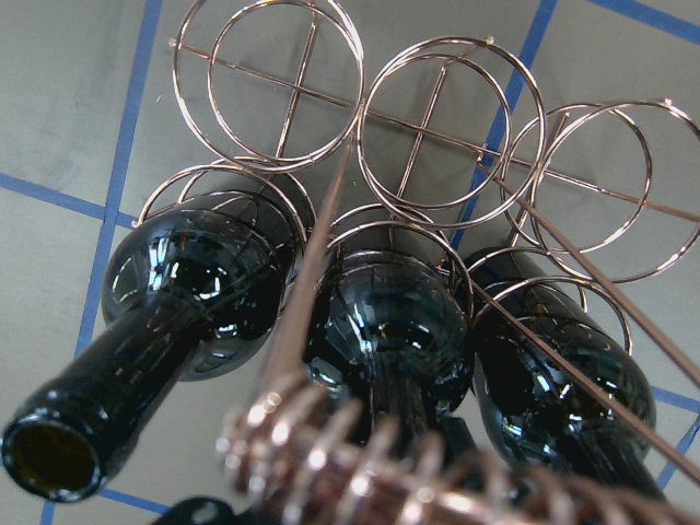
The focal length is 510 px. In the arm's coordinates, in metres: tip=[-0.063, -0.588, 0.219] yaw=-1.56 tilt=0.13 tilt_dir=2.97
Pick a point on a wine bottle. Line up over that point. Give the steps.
Wine bottle: pixel (540, 418)
Where the gripper would land: (376, 277)
Error right in the picture ≈ 0.064 m
Error up in the picture ≈ -0.017 m
Picture right, in the arm's axes = (cos(yaw), sin(yaw)) = (cos(-1.56), sin(-1.56)) = (0.011, -1.000)
Picture up, in the arm's axes = (-sin(yaw), cos(yaw)) = (1.000, 0.011)
Move = error right · picture right + error up · picture up = 0.064 · (0.011, -1.000) + (-0.017) · (1.000, 0.011) = (-0.016, -0.064) m
New position = tip + move = (-0.063, -0.588) + (-0.016, -0.064) = (-0.079, -0.652) m
Distance to move = √((-0.016)² + (-0.064)²) = 0.066 m
Lined up before the move (within 0.02 m)? 0.066 ≥ 0.02, so no
